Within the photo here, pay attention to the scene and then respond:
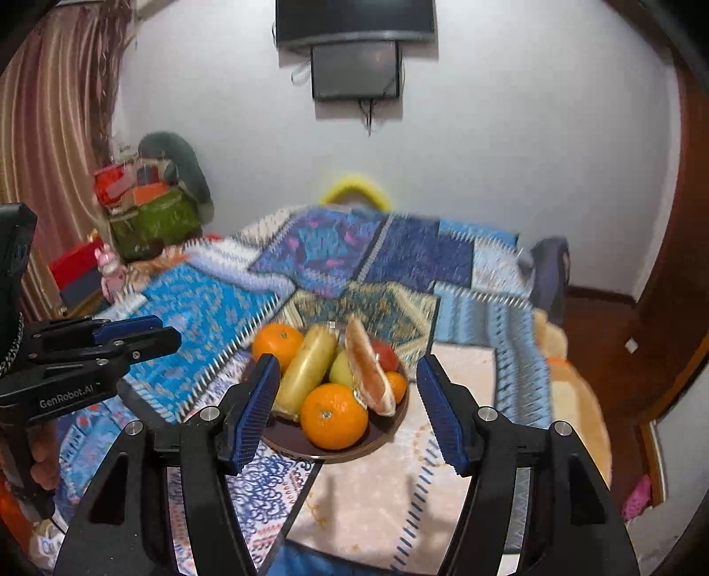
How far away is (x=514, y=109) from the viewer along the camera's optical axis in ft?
2.861

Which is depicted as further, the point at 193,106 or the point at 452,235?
the point at 193,106

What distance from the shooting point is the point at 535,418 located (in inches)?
9.63

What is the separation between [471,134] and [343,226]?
35.91 inches

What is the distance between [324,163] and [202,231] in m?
0.970

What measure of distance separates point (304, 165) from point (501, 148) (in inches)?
38.46

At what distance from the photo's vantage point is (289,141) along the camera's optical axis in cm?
120.8

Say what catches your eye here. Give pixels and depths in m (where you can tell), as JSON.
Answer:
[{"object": "large orange", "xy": [333, 415], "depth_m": 0.221}, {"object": "mounted screen", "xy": [355, 71], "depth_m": 0.893}, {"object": "red tomato", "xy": [384, 356]}, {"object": "peeled pomelo segment", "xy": [368, 377], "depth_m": 0.249}, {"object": "dark brown bowl", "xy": [381, 437], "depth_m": 0.236}, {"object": "long yellow fruit", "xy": [308, 375], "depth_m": 0.267}]

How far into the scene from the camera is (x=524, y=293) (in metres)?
0.424

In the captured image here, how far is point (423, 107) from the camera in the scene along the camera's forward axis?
995mm

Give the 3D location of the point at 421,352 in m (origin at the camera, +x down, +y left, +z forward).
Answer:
(0.080, -0.102, 0.356)

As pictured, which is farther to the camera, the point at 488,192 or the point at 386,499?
the point at 488,192

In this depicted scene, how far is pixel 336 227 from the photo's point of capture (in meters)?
0.607

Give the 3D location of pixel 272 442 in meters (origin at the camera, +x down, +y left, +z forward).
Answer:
(0.144, 0.071, 0.232)

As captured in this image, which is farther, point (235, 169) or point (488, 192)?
point (235, 169)

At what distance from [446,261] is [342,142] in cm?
96.8

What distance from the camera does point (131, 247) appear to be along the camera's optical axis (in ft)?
4.001

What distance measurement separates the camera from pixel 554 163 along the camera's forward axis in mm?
954
